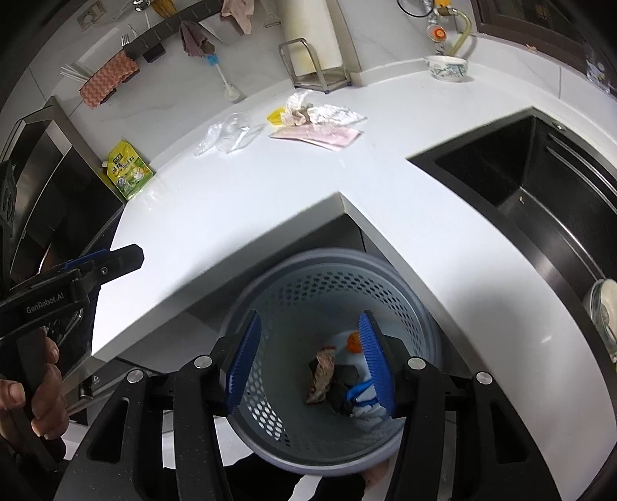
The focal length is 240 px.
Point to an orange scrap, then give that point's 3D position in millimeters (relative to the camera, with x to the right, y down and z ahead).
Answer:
[353, 342], at (89, 163, 457)

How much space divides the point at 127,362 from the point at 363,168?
0.550 meters

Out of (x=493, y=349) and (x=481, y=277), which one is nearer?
(x=493, y=349)

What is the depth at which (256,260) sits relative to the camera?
28.4cm

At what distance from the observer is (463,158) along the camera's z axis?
25.0 centimetres

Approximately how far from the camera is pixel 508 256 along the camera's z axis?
15.1 centimetres

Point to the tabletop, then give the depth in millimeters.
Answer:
(239, 215), 296 millimeters

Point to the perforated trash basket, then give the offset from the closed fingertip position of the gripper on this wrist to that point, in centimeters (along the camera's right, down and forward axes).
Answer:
[308, 285], offset (-0.3, -0.3, 21.6)

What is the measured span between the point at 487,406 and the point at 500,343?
108mm

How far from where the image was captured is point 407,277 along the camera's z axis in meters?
0.204

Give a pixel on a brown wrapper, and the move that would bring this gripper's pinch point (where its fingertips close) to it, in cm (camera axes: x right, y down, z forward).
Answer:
(322, 376), offset (2.2, 17.6, 27.8)

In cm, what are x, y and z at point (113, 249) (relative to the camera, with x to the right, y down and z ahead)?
(-47.9, -3.2, 43.0)

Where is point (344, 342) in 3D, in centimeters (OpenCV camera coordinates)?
(7.4, 16.6, 47.3)

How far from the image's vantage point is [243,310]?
1.008ft

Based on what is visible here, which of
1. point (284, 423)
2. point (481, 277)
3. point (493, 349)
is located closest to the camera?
point (493, 349)

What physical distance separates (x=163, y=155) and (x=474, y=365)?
87.0 cm

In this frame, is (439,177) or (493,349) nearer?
(493,349)

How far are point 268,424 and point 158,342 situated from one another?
24.8 centimetres

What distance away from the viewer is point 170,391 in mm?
65

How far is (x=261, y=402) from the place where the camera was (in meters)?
0.289

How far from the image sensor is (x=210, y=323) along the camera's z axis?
1.205 ft
